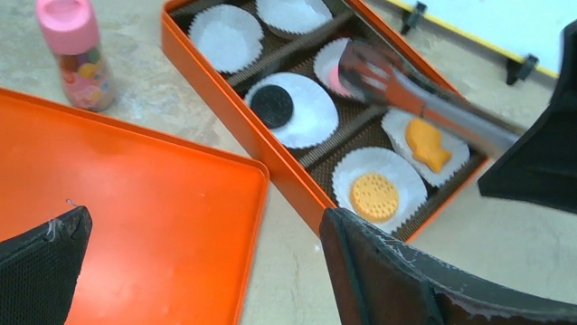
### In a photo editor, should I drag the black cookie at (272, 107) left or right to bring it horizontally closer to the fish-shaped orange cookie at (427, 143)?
right

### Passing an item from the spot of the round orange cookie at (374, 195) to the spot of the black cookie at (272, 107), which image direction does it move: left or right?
left

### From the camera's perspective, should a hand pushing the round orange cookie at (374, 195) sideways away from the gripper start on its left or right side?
left

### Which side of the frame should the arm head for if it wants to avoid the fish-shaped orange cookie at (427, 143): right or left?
left

